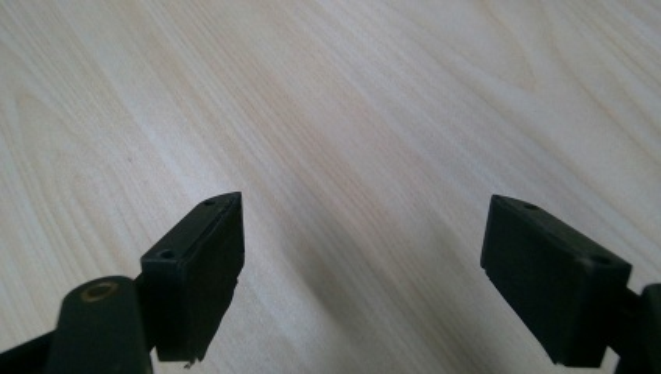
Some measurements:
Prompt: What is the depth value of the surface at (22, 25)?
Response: Looks like 161 millimeters.

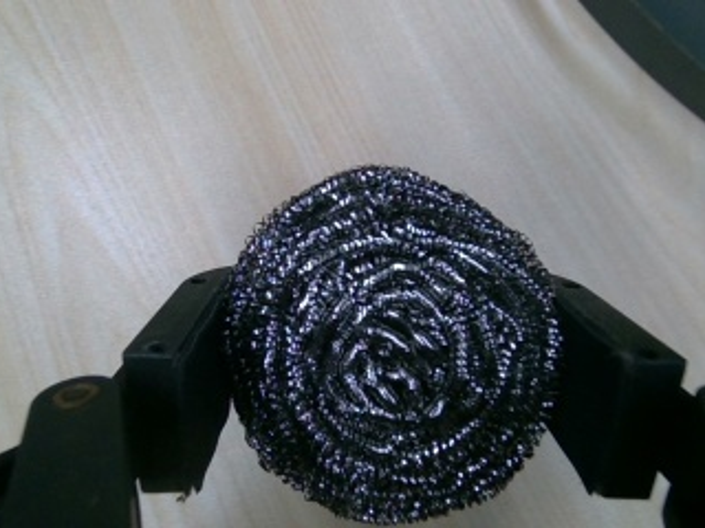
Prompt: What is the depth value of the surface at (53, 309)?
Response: Looks like 133 millimeters.

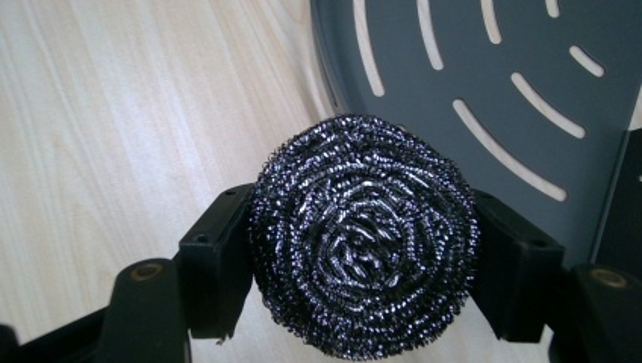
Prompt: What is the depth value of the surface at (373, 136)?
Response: Looks like 76 millimeters.

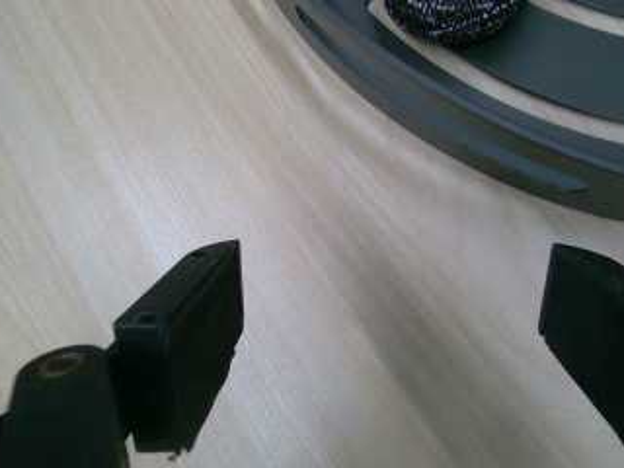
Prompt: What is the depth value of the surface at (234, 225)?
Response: Looks like 163 millimeters.

